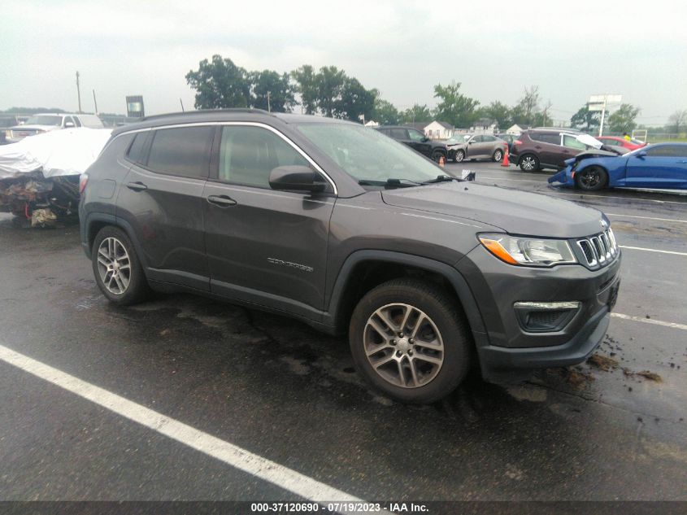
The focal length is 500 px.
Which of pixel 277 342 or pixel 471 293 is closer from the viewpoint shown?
pixel 471 293

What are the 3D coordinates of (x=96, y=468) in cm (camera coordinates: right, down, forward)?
(-122, 104, 249)

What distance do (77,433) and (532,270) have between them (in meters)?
2.62

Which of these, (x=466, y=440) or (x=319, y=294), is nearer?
(x=466, y=440)

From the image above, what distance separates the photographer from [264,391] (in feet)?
10.6

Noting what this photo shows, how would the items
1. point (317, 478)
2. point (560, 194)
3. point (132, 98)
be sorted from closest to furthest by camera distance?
point (317, 478)
point (560, 194)
point (132, 98)

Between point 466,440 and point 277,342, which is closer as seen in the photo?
point 466,440

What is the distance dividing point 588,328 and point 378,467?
54.3 inches

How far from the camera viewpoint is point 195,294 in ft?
13.5

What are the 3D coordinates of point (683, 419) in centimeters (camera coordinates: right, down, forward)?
(197, 94, 292)

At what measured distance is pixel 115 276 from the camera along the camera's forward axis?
464cm

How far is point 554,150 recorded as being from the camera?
1986cm

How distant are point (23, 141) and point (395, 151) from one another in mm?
7698

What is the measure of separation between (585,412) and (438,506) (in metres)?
1.28

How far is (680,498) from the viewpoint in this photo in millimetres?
2285

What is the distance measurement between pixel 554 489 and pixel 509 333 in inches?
29.8

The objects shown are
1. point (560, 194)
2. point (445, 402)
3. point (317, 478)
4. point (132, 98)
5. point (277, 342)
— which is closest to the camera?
point (317, 478)

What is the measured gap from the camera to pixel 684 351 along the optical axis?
3824 mm

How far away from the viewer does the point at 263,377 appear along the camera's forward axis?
343cm

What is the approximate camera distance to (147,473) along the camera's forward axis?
96.5 inches

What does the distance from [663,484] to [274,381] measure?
222cm

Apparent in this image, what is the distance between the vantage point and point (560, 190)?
14.1 metres

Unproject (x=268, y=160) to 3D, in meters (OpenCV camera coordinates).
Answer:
(-0.53, -0.69, 3.60)
